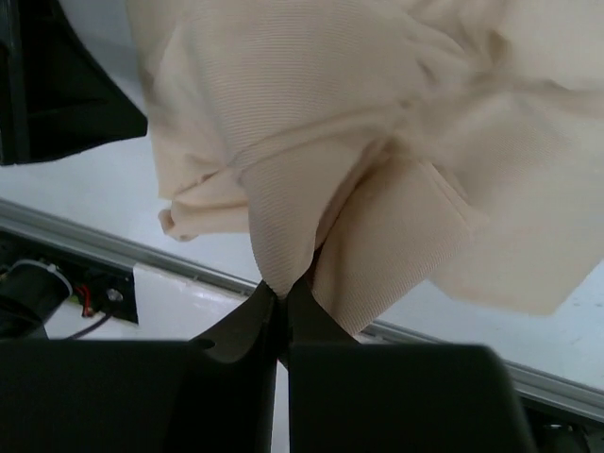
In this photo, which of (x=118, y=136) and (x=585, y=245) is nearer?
(x=118, y=136)

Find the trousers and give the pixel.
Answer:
[283, 217]

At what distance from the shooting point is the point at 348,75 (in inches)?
8.26

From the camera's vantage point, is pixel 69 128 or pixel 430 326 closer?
pixel 69 128

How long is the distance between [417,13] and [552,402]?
0.428 m

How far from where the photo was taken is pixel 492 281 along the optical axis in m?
0.304

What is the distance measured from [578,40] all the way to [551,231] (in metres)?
0.130

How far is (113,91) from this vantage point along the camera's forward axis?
19.9 cm

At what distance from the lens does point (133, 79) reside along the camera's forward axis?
0.823ft

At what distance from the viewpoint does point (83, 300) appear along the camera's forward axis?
440mm

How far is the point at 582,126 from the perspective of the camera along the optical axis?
212mm

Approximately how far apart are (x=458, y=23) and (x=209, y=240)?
25.8cm

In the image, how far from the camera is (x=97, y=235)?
1.234 feet

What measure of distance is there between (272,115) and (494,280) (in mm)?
227

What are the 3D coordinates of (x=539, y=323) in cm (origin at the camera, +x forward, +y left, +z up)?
(33.4, -21.6, -8.3)

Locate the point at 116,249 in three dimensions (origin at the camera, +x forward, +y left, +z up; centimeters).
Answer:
(38.8, 19.6, -1.8)

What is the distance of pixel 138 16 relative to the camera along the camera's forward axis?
22.2 cm

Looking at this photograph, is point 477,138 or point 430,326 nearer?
point 477,138
